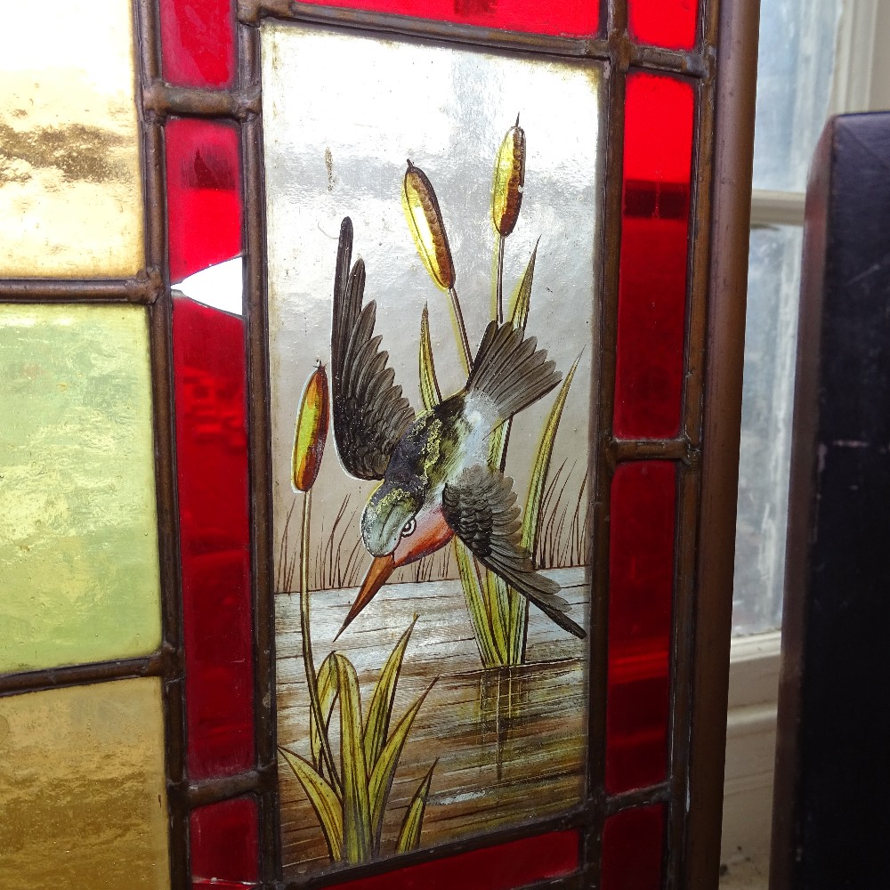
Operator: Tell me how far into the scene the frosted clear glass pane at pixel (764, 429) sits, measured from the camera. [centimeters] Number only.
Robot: 92.7
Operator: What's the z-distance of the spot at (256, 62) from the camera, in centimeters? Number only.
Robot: 63.1
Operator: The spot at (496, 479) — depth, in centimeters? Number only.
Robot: 70.7
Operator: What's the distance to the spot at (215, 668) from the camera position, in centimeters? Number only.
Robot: 66.2
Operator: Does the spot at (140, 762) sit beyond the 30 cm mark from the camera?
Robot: Yep.
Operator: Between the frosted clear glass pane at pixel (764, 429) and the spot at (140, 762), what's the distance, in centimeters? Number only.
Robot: 51.2
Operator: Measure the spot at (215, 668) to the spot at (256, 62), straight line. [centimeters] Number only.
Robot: 31.3
